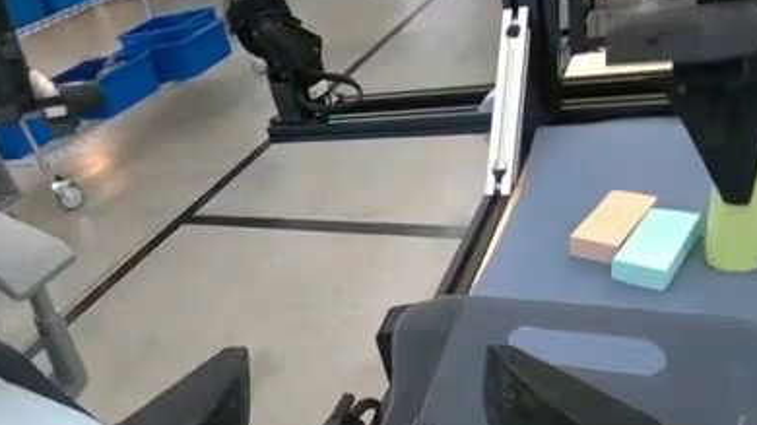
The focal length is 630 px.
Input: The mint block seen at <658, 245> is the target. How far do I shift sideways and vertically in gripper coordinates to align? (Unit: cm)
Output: The sideways and vertical offset from the gripper's axis to the mint block seen at <658, 245> is 19.0 cm right and 5.9 cm down.
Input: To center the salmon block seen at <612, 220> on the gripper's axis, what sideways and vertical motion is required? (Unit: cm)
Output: The gripper should go 17.9 cm right and 5.5 cm down.
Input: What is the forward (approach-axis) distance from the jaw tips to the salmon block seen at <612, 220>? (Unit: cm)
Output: 27.3 cm from the fingertips.
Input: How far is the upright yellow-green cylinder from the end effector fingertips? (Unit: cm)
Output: About 30.8 cm from the upright yellow-green cylinder.
